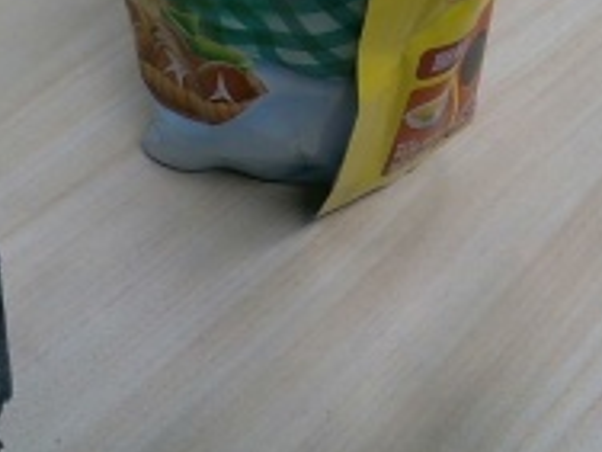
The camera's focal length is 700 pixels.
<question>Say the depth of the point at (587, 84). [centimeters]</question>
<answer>Looks like 19.6 centimetres.</answer>
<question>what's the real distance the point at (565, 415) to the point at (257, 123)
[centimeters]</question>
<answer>~8.4 centimetres</answer>
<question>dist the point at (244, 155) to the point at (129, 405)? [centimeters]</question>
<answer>~5.6 centimetres</answer>
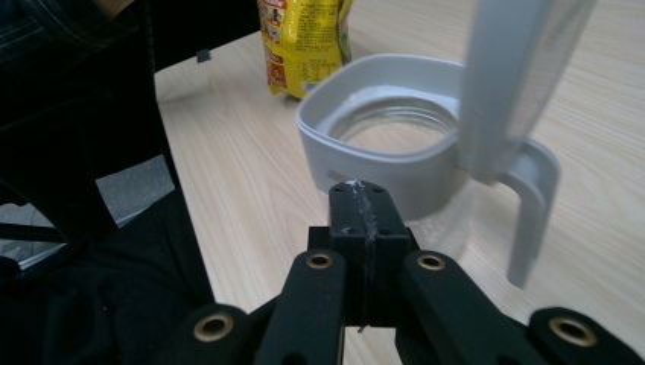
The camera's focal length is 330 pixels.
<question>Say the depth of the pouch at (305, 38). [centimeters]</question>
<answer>Looks like 30.0 centimetres.</answer>
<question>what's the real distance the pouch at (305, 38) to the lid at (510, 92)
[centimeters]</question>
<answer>~26.0 centimetres</answer>
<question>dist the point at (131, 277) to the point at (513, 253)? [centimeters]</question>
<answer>~33.3 centimetres</answer>
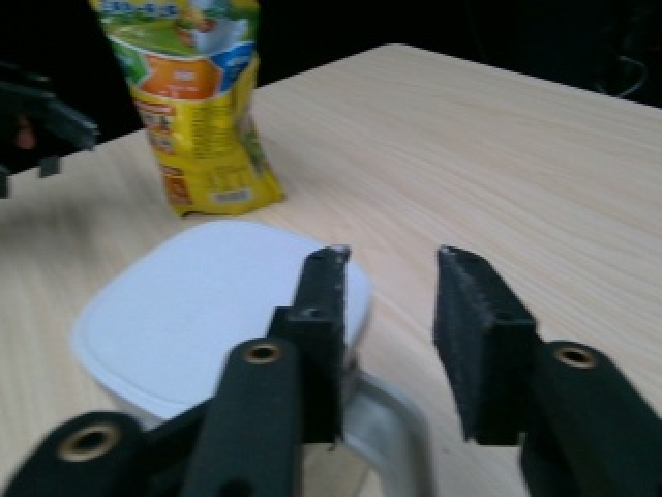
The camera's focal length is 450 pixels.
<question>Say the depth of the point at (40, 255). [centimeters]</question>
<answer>Looks like 37.9 centimetres.</answer>
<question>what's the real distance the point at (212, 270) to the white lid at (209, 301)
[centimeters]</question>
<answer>~1.5 centimetres</answer>
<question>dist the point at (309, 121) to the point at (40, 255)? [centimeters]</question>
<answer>~29.5 centimetres</answer>
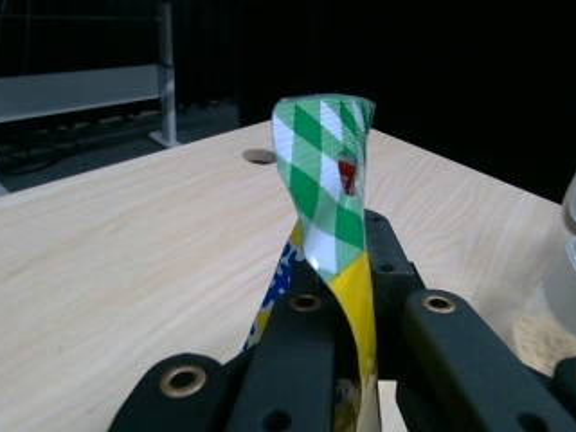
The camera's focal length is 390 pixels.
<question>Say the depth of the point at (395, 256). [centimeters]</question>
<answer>Looks like 9.0 centimetres.</answer>
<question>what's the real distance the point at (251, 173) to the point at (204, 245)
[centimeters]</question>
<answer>~15.6 centimetres</answer>
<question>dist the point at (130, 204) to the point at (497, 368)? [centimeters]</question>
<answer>~40.5 centimetres</answer>
